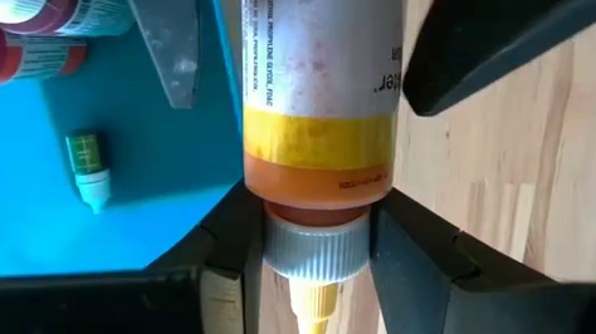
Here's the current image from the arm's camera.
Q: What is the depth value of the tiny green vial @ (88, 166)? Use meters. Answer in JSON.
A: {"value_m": 0.220}
